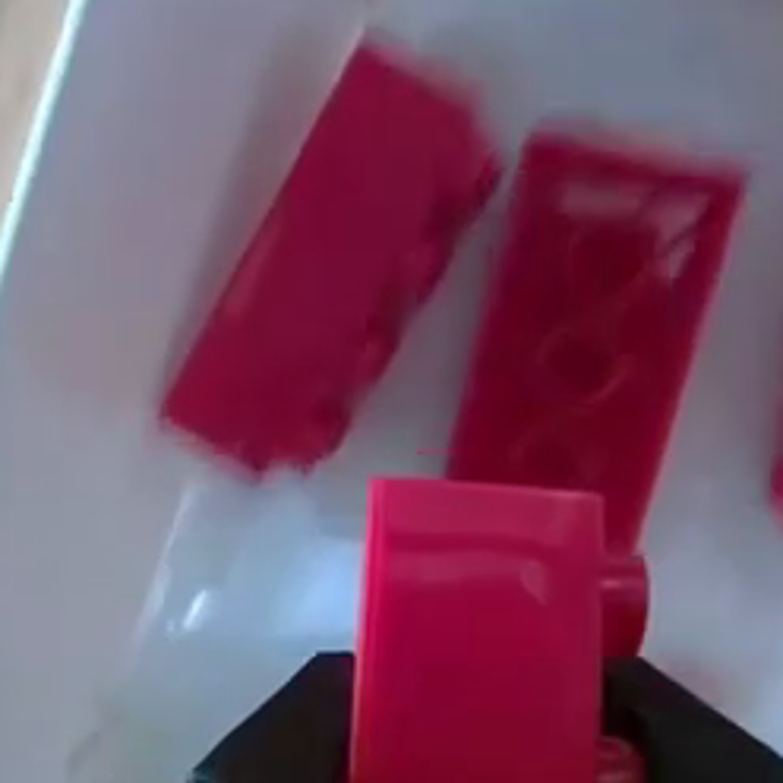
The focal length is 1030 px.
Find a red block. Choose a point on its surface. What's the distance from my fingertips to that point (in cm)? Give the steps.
Where the fingertips would meet: pixel (468, 706), depth: about 11.0 cm
Red block: pixel (389, 181), depth: about 14.8 cm
Forward = object depth - fingertip depth = 14.8 - 11.0 = 3.8 cm
Right of the fingertips: about -0.8 cm
Down from the fingertips: about -6.9 cm
Total distance = sqrt(forward^2 + right^2 + down^2) = sqrt(3.8^2 + (-0.8)^2 + (-6.9)^2) = 7.9 cm
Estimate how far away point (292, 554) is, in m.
0.191
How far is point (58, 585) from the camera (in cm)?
16.2
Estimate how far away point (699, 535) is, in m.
0.179
